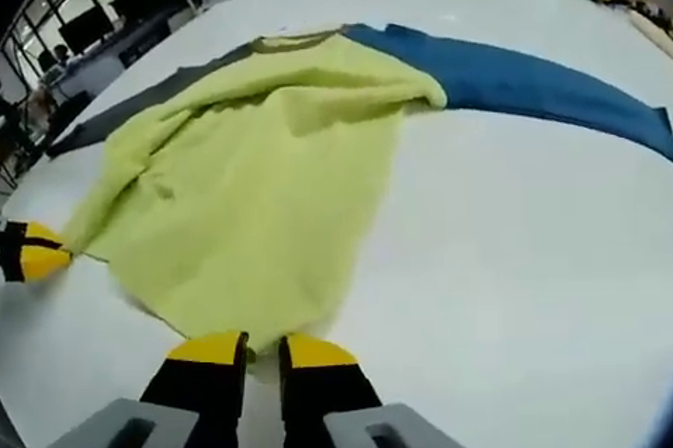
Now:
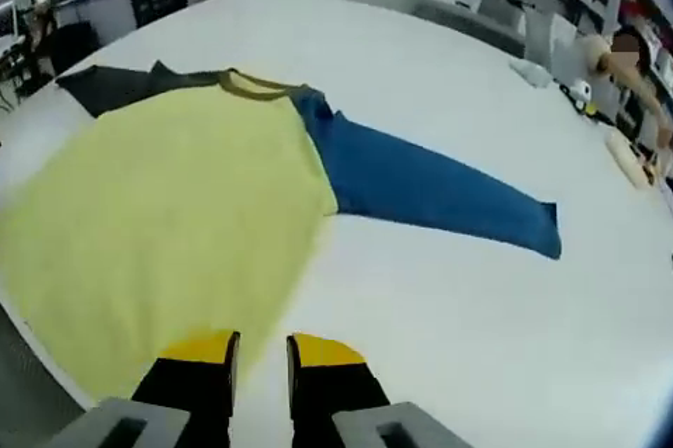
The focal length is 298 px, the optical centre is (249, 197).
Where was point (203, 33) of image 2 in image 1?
[189, 49]
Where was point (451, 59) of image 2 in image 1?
out of view
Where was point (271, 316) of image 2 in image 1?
hidden
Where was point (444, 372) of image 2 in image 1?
out of view
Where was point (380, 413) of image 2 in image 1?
on the gripper
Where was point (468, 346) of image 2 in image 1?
out of view
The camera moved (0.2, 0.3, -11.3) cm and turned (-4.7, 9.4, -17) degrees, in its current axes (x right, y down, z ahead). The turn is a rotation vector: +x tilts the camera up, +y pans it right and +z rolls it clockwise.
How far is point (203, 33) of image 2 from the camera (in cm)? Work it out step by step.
Same point in image 1: (189, 49)
Lens distortion: too large to triangulate
Depth ≈ 61.0 cm
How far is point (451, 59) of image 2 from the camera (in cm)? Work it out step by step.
Same point in image 1: out of view, so can't triangulate
Depth ≈ 51.1 cm
